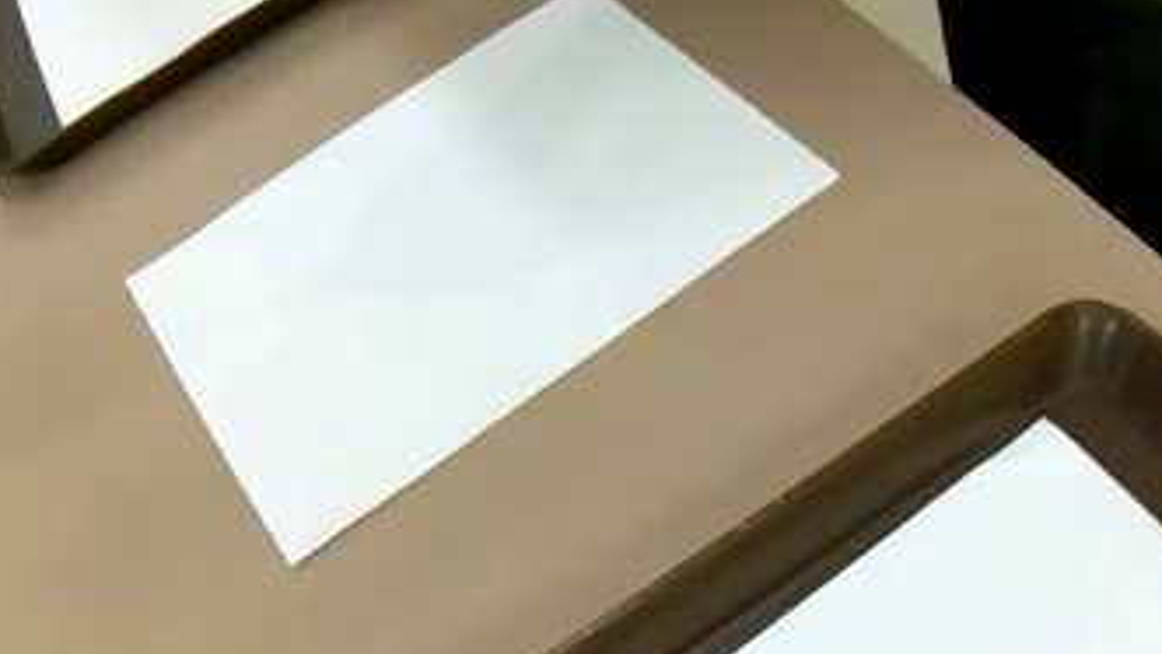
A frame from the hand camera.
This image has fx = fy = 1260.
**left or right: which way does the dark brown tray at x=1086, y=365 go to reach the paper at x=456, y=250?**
Left.

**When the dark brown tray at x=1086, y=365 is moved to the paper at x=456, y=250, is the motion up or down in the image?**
Up.

